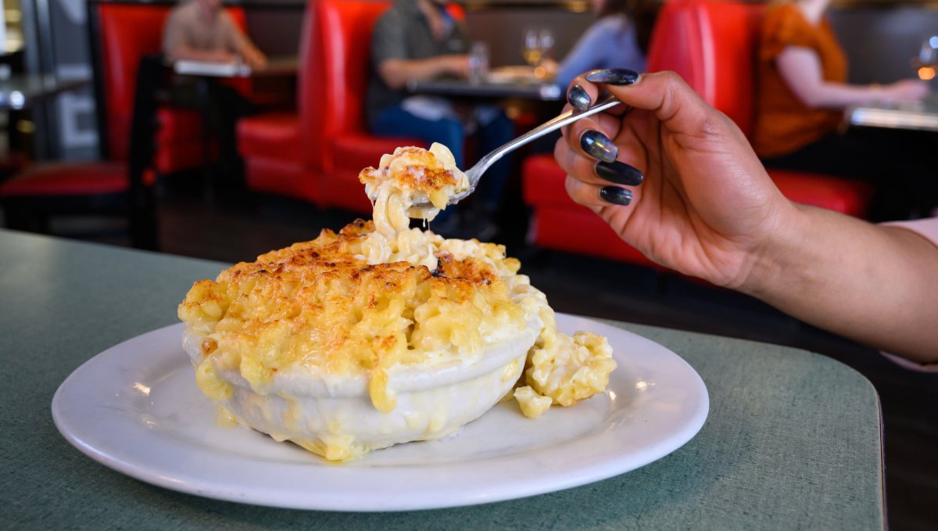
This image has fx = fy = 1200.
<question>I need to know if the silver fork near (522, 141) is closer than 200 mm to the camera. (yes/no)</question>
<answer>No.</answer>
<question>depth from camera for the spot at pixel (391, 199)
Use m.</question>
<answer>Around 0.53 m.</answer>
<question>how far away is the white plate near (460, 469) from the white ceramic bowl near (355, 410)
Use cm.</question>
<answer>Around 5 cm.</answer>
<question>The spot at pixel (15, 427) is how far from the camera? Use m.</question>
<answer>Around 0.51 m.</answer>
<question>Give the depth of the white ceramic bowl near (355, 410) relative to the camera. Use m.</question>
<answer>Around 0.46 m.</answer>
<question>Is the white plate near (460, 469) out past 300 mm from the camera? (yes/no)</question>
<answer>Yes.</answer>
